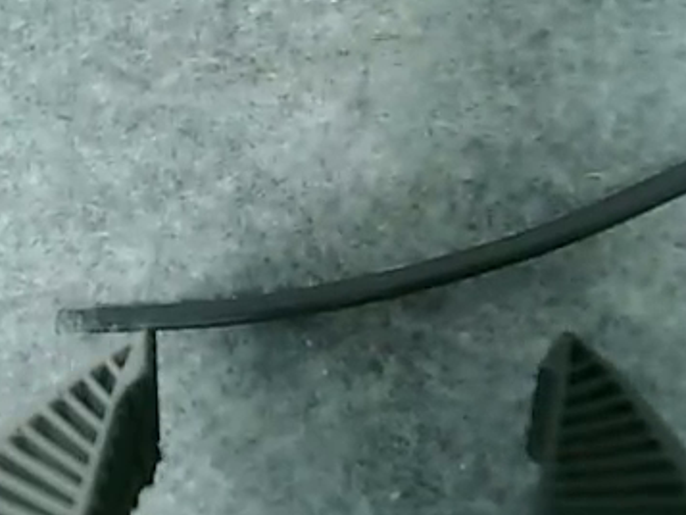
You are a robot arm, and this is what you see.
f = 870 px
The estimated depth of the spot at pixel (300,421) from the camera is 15.3 centimeters.
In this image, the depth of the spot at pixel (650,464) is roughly 10.0 centimeters.
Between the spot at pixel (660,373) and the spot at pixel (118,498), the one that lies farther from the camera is the spot at pixel (660,373).
